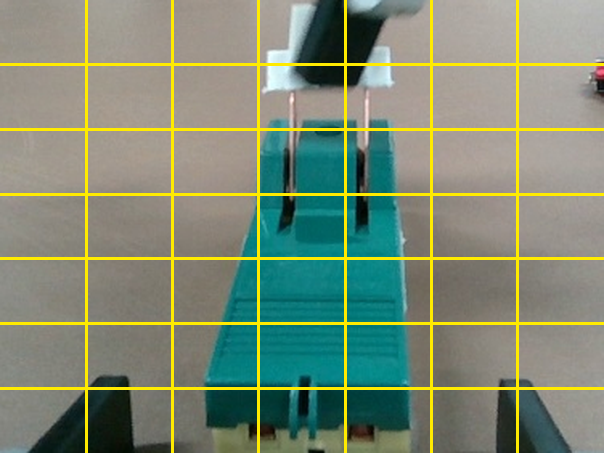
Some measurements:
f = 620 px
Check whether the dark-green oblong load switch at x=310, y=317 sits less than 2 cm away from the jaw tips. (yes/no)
no
